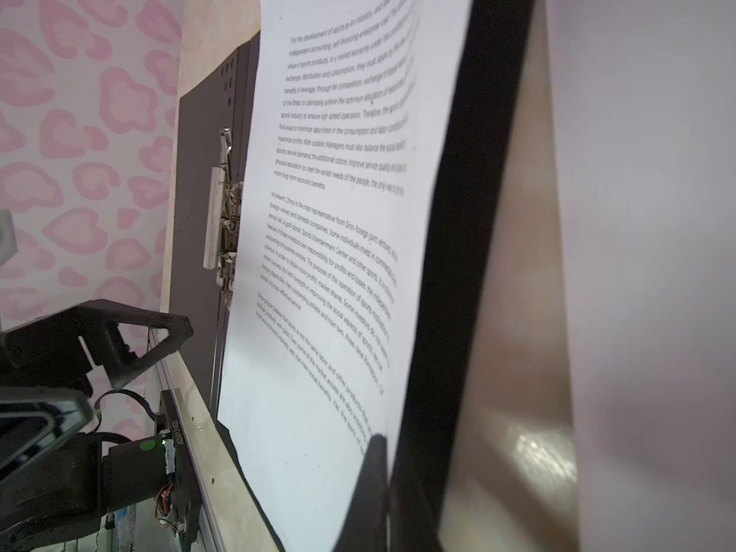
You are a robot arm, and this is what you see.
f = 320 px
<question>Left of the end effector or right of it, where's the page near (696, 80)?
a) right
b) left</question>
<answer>a) right</answer>
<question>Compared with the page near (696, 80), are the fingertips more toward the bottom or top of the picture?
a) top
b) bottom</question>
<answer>b) bottom</answer>
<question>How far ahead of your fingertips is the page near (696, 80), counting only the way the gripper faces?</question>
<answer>0.3 in</answer>
